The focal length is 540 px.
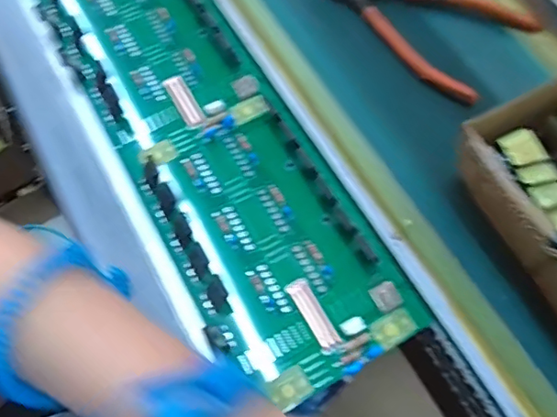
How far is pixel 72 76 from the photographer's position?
39.3 centimetres

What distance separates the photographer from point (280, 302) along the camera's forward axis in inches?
13.24

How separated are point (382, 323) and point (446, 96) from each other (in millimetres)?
167

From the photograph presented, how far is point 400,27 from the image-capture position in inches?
16.17

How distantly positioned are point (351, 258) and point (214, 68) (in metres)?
0.176

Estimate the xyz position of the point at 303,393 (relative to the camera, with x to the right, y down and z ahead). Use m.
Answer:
(0.014, 0.109, 0.318)

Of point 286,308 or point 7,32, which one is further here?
point 7,32

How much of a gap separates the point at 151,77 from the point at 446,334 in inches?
10.71

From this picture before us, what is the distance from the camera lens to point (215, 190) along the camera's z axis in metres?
0.363

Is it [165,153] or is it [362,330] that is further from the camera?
[165,153]

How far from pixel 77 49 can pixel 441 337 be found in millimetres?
330

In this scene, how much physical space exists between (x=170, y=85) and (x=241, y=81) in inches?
2.11

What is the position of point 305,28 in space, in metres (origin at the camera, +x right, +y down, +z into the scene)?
(0.020, -0.138, 0.411)

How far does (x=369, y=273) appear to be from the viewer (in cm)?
34.3

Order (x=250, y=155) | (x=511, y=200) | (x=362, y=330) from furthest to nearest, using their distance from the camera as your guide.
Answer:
1. (x=250, y=155)
2. (x=362, y=330)
3. (x=511, y=200)

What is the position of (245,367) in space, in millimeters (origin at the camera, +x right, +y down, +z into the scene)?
(-20, 95, 321)

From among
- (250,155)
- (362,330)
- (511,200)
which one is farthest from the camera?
(250,155)

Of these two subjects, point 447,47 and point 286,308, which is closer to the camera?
point 286,308

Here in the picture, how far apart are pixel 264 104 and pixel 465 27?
0.169m

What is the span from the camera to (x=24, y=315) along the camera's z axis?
0.226 meters

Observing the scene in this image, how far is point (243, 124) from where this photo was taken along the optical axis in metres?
0.383

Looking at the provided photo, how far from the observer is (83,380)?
241mm

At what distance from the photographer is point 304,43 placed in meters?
0.409
